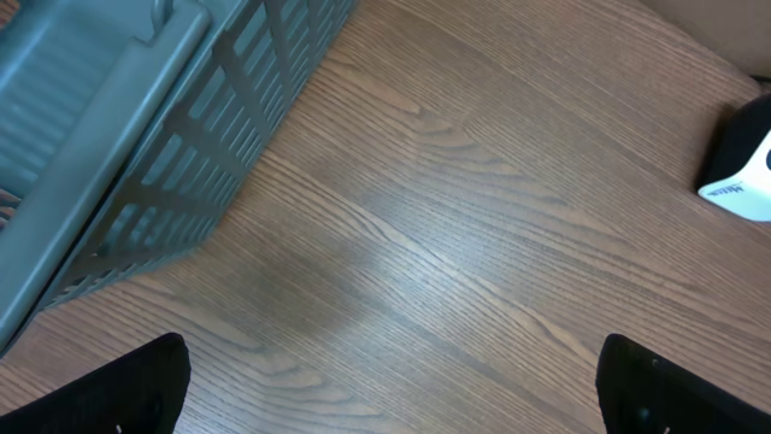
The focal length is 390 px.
Measured sideways from the fingers, the position of the grey slatted basket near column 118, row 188 is 100 mm left.
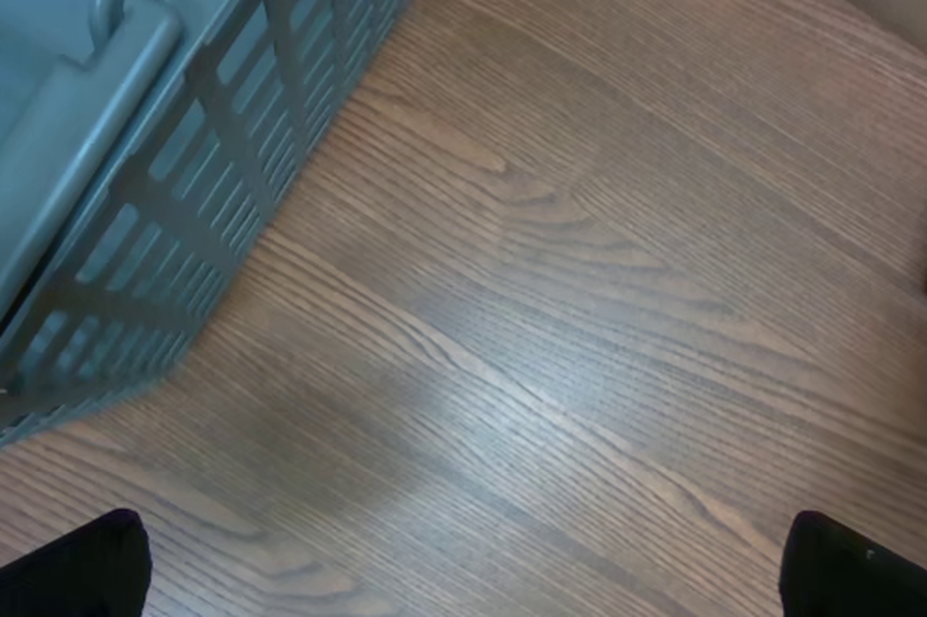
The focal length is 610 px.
Measured sideways from the fingers, the position of the grey slatted basket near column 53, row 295 is 103 mm left.
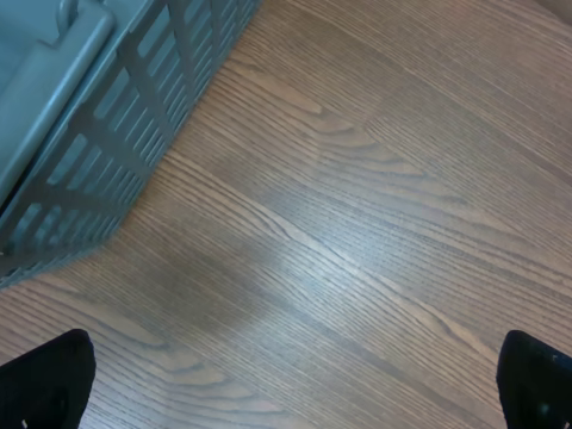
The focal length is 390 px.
Measured sideways from the fingers, the position of the grey slatted basket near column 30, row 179 is 97 mm left.
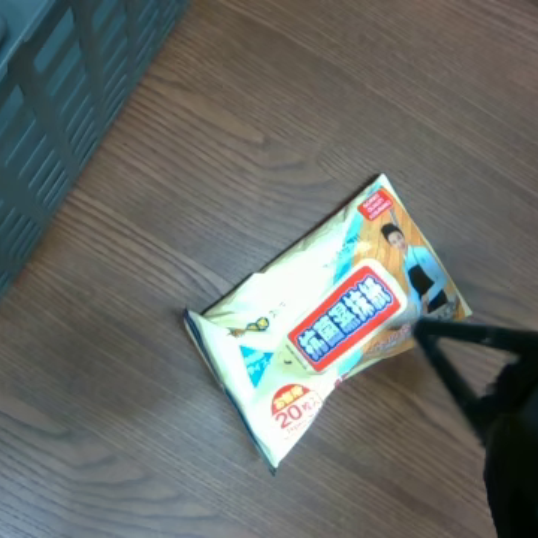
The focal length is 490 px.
Measured sideways from the fingers, the position of the packet near column 317, row 316 is 72 mm right.
